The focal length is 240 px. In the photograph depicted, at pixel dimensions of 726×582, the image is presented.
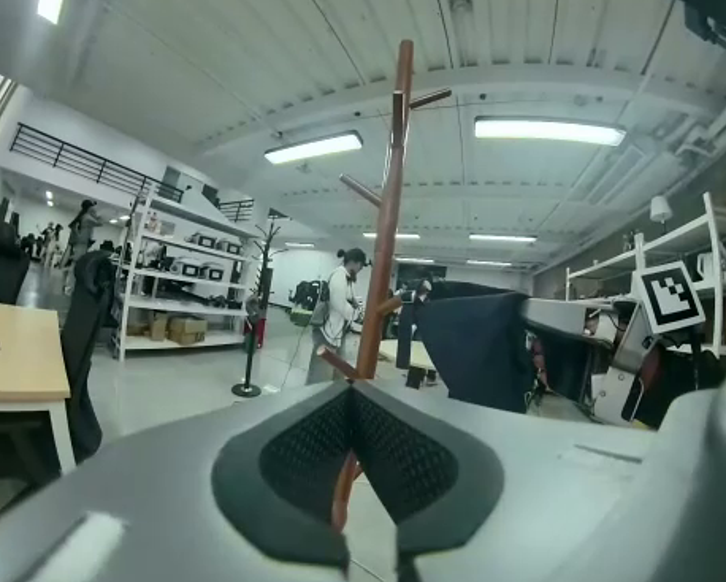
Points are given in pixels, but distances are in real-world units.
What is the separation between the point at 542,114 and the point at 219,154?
3934mm

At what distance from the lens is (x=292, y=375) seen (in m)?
2.877

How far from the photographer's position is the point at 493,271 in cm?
555.1

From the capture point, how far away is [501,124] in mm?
1362

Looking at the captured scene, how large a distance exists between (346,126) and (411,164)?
3.244ft

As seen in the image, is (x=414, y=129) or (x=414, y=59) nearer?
(x=414, y=59)

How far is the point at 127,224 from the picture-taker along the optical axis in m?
2.085

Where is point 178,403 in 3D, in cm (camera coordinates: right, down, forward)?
(-149.0, 96.7, 158.3)

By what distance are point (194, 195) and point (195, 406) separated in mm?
7607

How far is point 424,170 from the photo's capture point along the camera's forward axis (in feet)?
9.253

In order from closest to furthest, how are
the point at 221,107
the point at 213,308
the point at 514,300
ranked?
the point at 514,300
the point at 221,107
the point at 213,308

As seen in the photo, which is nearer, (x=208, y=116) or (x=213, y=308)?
(x=208, y=116)

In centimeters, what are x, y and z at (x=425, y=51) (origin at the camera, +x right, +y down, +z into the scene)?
(46.7, -164.4, 117.0)

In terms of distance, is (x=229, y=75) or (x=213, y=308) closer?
(x=229, y=75)

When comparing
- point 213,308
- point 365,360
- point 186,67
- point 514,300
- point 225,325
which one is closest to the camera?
point 514,300

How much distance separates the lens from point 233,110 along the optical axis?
187.6 centimetres

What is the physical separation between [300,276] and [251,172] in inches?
126.28

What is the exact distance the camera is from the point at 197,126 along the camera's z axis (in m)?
2.107

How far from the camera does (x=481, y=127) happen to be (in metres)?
1.450

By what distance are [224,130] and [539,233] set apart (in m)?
5.724

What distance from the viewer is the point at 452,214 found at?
4.143 meters

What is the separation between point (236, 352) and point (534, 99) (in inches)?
177.54

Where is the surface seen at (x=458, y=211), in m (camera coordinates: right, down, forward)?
(1.727, -1.389, 3.978)
